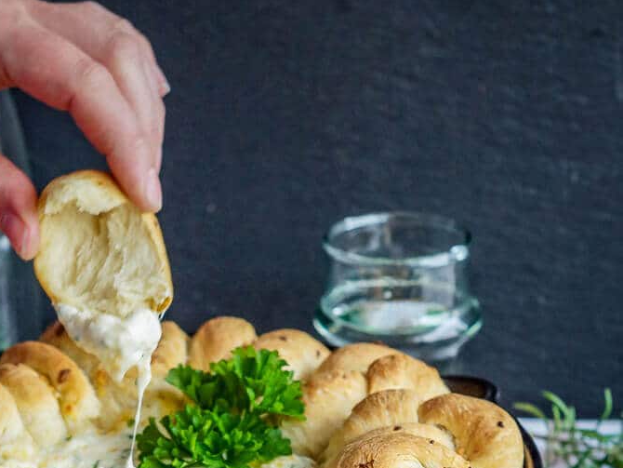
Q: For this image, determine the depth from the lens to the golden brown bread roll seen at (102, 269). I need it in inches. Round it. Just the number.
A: 30
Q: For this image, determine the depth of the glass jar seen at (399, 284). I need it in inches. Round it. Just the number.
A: 35
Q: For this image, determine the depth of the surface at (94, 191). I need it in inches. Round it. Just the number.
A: 29
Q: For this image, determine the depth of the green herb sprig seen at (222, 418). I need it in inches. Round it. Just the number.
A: 29
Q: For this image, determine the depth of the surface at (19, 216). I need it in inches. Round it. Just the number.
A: 28
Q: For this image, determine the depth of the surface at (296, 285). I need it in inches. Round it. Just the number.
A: 40
